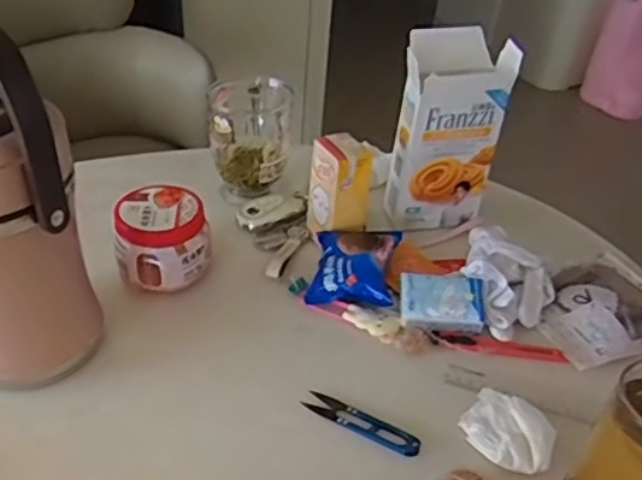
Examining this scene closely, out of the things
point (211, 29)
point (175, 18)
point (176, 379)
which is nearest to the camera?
point (176, 379)

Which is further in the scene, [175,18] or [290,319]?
[175,18]

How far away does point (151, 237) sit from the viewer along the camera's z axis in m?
0.626

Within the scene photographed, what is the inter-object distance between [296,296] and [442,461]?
22.2cm

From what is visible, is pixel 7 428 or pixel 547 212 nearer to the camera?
pixel 7 428

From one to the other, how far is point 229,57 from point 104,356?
1.678 m

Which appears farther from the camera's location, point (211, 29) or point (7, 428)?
point (211, 29)

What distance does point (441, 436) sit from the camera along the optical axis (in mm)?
533

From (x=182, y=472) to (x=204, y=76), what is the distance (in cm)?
104.0

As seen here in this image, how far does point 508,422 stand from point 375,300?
16.7 centimetres

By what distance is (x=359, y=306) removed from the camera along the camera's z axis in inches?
25.30

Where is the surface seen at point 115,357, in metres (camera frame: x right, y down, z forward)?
(-0.189, 0.108, 0.594)

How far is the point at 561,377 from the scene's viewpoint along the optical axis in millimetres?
597

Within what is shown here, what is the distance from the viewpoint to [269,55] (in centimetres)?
211.9

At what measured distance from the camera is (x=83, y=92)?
1484 millimetres

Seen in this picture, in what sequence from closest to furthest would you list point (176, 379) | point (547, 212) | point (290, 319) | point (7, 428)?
point (7, 428) → point (176, 379) → point (290, 319) → point (547, 212)

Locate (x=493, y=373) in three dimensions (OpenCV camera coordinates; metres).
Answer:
(0.148, 0.118, 0.593)

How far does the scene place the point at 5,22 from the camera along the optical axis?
1387 millimetres

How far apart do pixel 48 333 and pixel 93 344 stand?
2.23 inches

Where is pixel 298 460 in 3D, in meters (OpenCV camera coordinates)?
(-0.017, 0.170, 0.501)

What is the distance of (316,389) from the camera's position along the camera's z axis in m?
0.564

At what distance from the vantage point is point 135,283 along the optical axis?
25.24 inches

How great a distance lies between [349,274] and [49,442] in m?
0.308
